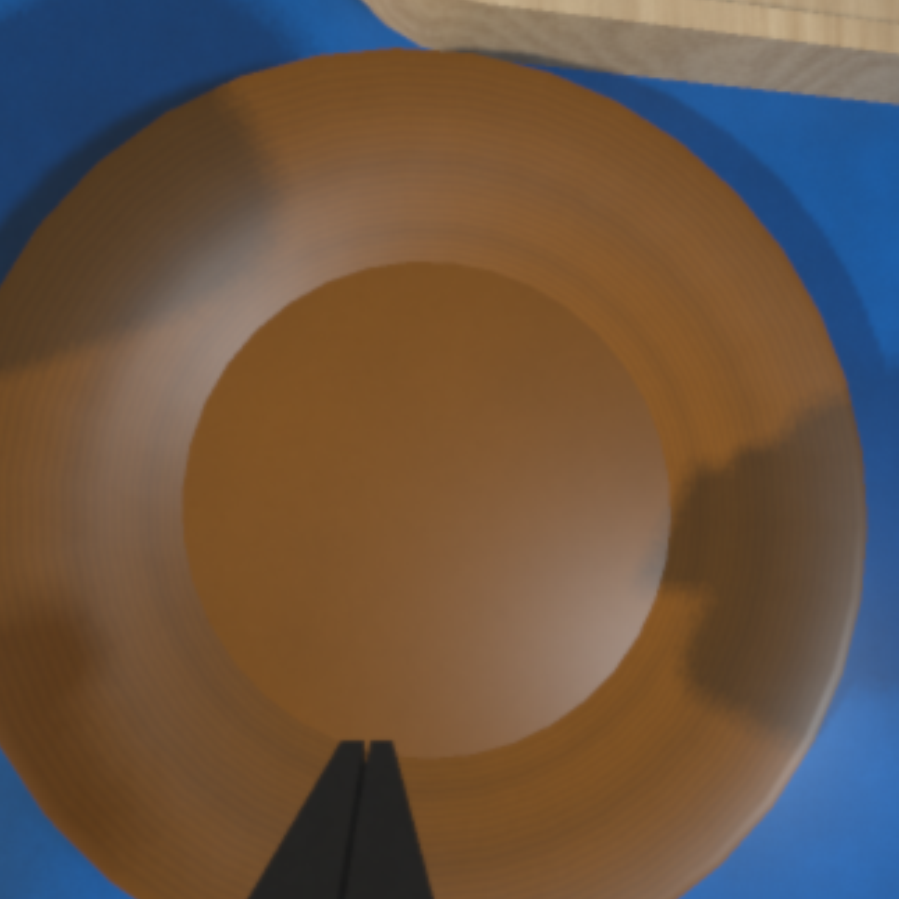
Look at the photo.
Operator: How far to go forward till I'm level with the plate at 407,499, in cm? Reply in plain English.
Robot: Depth-wise, along the approach, the plate at 407,499 lies in front of the fingers by 9.1 cm.
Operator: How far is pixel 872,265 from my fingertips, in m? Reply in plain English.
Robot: The distance from the fingertips to pixel 872,265 is 0.198 m.
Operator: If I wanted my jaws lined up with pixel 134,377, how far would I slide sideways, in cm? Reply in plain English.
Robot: The lateral shift required before the jaws line up with pixel 134,377 is 5.7 cm to the left.
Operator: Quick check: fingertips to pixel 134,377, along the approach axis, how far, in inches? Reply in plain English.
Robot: The forward distance from the fingertips along the gripper's axis to pixel 134,377 is 3.6 in.
